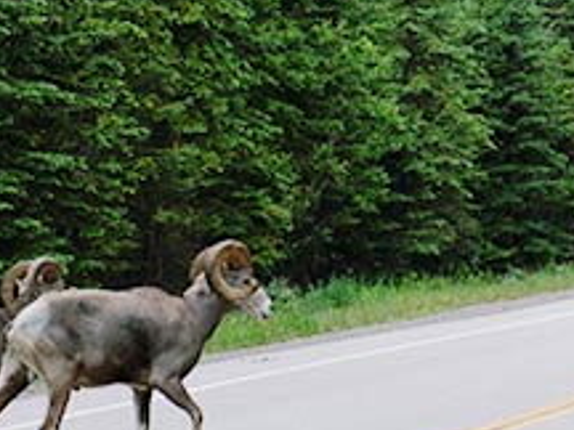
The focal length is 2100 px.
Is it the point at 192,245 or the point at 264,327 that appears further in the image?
the point at 192,245

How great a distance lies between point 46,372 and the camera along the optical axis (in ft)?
42.0

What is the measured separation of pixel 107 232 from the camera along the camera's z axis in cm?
3276

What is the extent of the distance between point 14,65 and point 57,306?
15.9m

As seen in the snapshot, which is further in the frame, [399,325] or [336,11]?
[336,11]

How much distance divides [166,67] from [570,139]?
19.0 meters

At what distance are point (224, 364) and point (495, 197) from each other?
27.2 meters

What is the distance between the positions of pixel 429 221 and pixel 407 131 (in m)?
2.62

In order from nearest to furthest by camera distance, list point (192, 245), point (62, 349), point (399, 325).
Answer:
point (62, 349)
point (399, 325)
point (192, 245)

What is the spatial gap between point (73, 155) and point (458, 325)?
20.2 ft

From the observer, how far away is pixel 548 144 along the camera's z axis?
50.8 m

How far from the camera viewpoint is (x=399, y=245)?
46030mm

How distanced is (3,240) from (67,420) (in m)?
11.1

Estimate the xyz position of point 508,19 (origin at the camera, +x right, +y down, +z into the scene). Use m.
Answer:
(5.32, -4.69, 50.23)

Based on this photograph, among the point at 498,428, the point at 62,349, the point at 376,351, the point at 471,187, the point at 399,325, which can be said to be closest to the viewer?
the point at 62,349

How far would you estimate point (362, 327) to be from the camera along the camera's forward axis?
99.6 feet

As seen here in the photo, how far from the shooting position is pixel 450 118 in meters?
46.5

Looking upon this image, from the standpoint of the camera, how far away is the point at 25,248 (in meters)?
28.0

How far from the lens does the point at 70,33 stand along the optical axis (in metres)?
29.7

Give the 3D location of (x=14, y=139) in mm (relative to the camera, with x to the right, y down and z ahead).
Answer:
(-3626, -1018, 28485)

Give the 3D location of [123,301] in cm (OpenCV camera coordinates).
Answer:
(-100, 53, 1317)

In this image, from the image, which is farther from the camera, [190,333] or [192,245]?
[192,245]

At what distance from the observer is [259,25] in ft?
137
